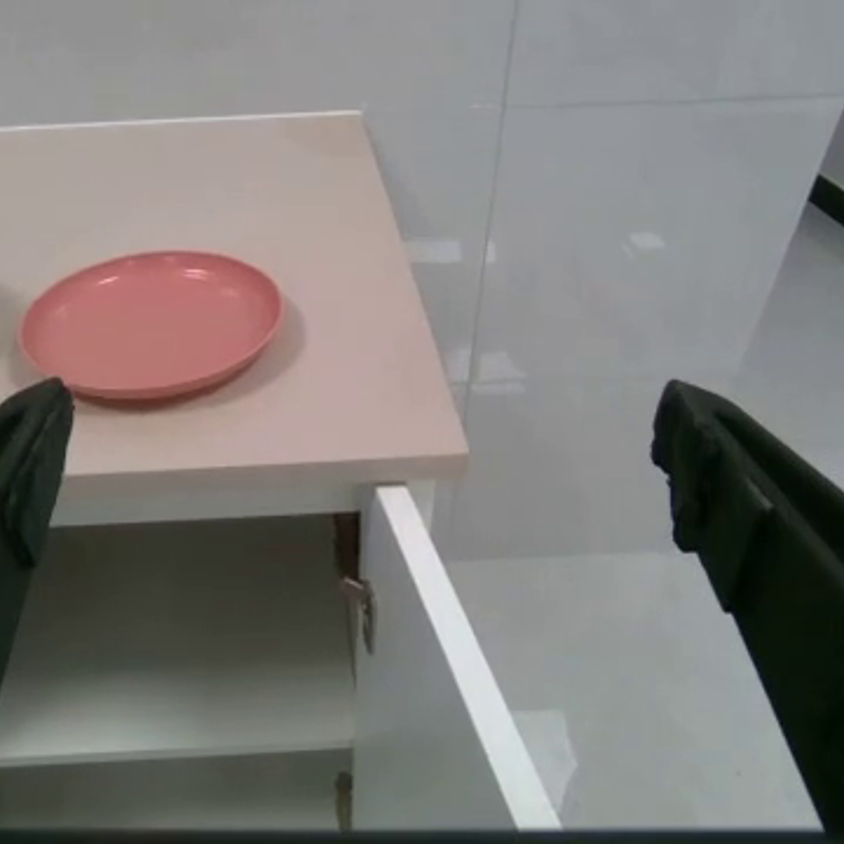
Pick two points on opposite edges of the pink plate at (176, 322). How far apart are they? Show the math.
Real size ≈ 16.5 cm
Opposite edges: (19, 340), (283, 311)
Apparent size = √((283 - 19)² + (340 - 311)²) = 266 px
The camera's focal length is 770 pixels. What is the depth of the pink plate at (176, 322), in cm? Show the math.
Distance from the camera = focal length · real size / apparent size = 770 · 16.5 / 266 = 47.8 cm
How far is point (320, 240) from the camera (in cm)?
57.9
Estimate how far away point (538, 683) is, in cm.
108.6
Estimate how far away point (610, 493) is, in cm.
127.2
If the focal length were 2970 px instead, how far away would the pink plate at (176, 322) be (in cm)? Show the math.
Distance from the camera = focal length · real size / apparent size = 2970 · 16.5 / 266 = 184.2 cm
